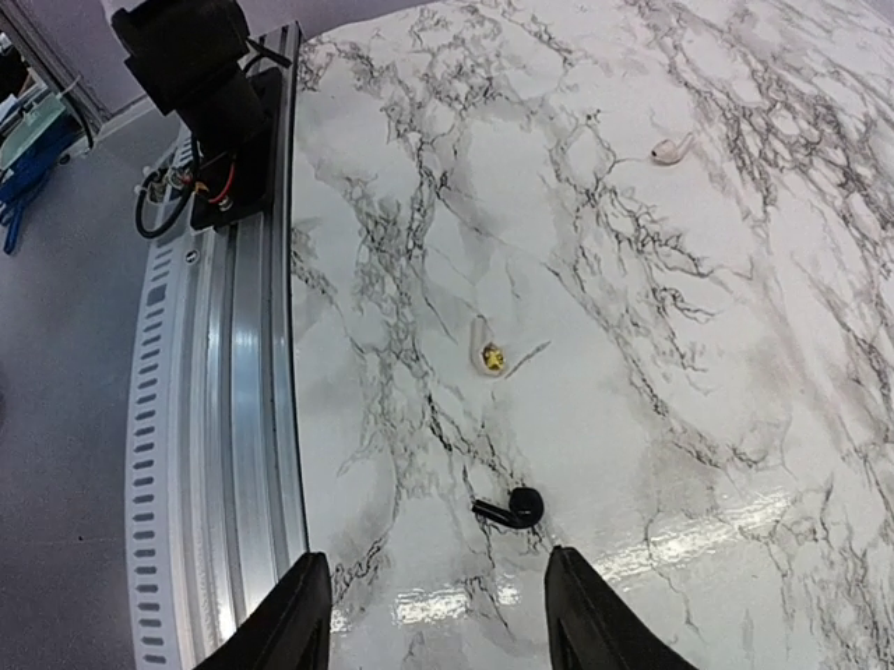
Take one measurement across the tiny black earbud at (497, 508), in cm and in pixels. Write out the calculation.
Physical size ≈ 3.1 cm
Opposite edges: (472, 508), (544, 508)
Size in pixels = 544 − 472 = 72 px
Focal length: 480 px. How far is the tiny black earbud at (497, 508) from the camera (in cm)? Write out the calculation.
Depth = focal length × physical size / size in pixels = 480 × 3.1 / 72 = 20.7 cm
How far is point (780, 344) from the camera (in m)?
0.203
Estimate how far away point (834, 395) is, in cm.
18.4
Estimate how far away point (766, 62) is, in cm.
29.8
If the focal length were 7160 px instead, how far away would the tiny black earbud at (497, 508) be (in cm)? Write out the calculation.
Depth = focal length × physical size / size in pixels = 7160 × 3.1 / 72 = 308.3 cm
